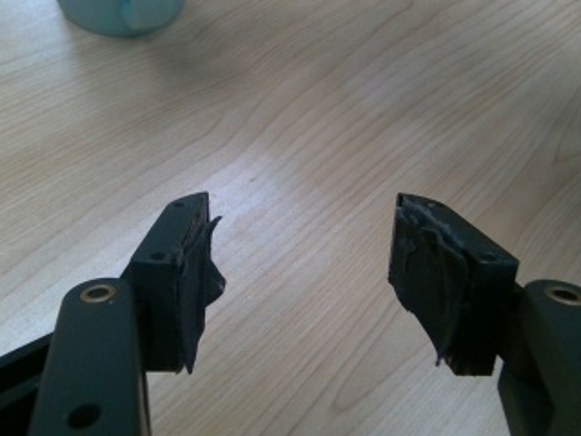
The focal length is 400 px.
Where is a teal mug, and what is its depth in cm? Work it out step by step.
Location: (109, 17)
Opposite edges: (68, 18), (173, 18)
Apparent span = 173 - 68 = 105 px
Actual span ≈ 5.1 cm
Distance = focal length × actual span / apparent span = 400 × 5.1 / 105 = 19.4 cm
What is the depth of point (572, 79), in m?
0.247
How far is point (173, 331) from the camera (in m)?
0.077
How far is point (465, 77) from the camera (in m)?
0.231
